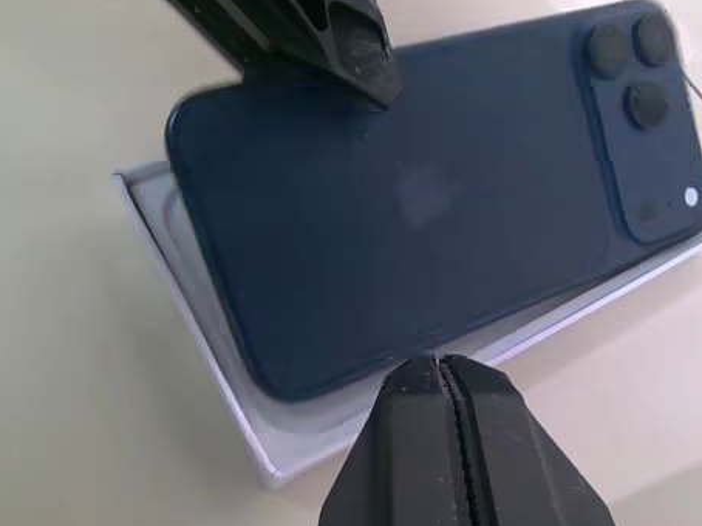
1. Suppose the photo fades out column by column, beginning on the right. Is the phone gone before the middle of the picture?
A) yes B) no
A)
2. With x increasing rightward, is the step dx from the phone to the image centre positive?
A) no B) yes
A)
